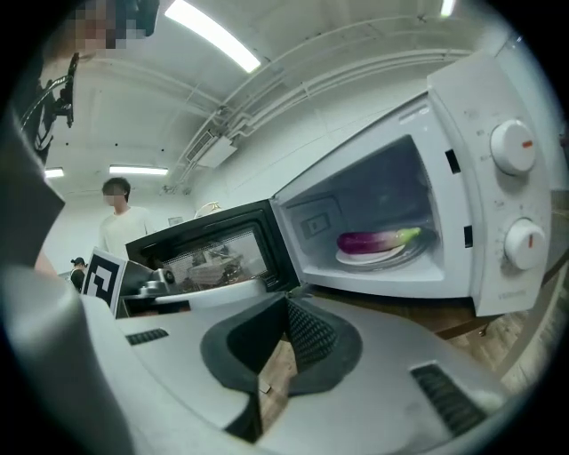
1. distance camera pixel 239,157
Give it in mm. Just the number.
2806
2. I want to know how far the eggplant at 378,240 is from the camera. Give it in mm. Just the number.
219
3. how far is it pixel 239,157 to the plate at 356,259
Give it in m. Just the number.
3.254
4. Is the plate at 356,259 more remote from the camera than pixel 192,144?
nope
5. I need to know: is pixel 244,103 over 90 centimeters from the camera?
yep
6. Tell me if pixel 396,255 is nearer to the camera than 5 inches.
nope
